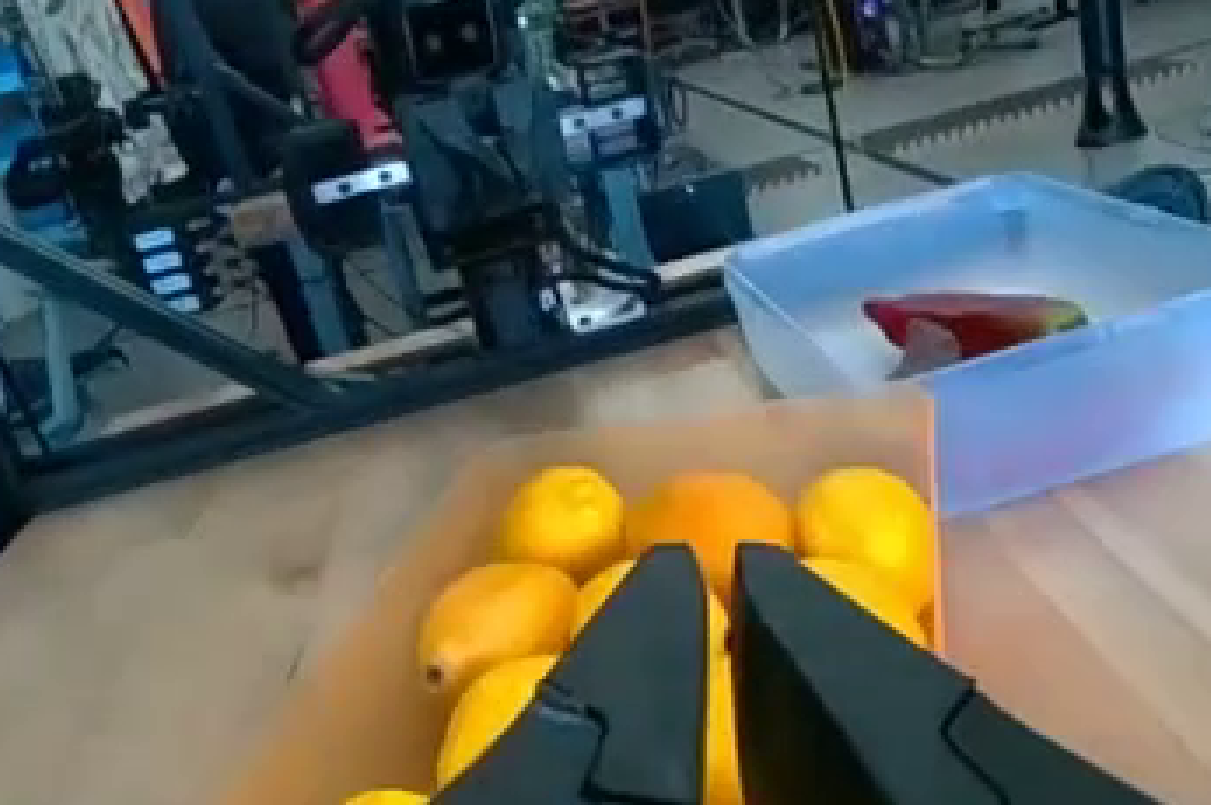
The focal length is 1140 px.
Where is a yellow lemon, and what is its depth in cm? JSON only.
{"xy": [859, 516], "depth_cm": 37.9}
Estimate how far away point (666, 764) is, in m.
0.066
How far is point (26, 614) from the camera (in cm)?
61.2
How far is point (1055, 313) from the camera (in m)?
0.534
